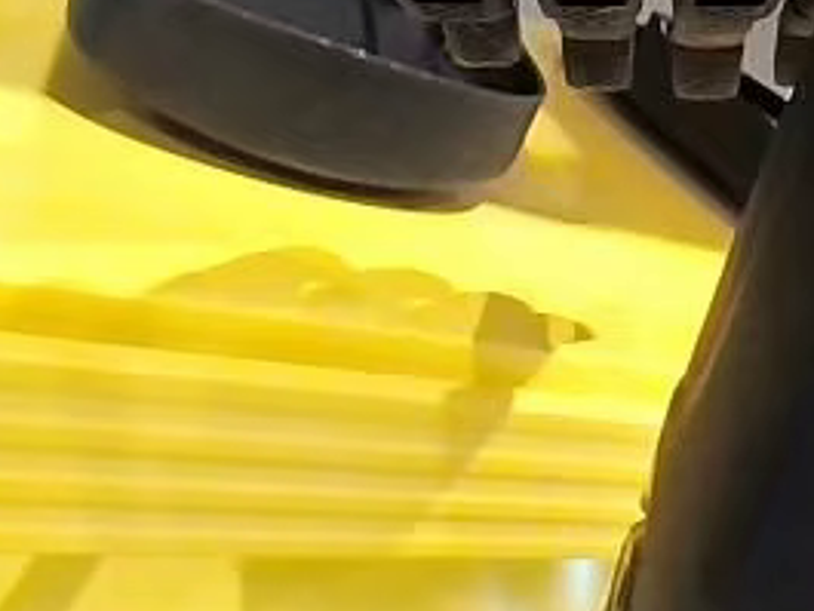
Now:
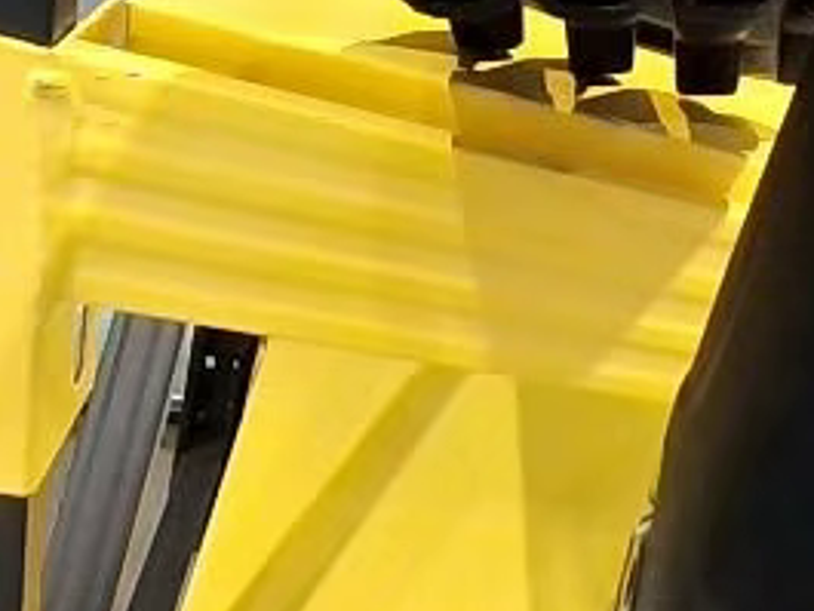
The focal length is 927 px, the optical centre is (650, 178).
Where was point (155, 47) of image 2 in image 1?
out of view
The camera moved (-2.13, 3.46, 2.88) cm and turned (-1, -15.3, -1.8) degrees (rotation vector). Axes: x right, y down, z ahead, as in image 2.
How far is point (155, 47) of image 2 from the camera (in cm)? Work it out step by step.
In image 1: out of view, so can't triangulate
Estimated depth ≈ 17.6 cm
